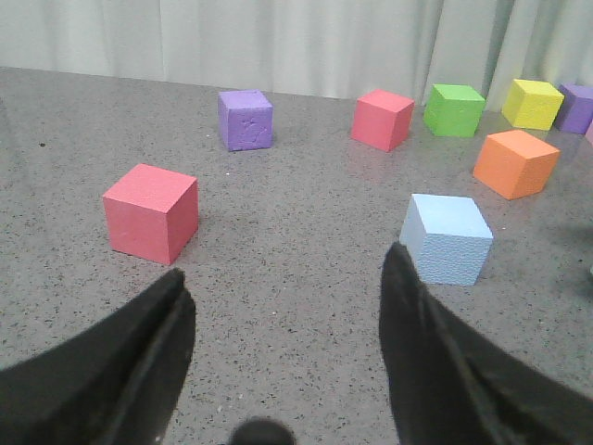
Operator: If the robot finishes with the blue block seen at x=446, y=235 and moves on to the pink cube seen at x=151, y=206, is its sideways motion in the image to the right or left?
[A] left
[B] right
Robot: A
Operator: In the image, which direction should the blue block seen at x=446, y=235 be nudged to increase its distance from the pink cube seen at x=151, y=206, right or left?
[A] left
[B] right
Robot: B
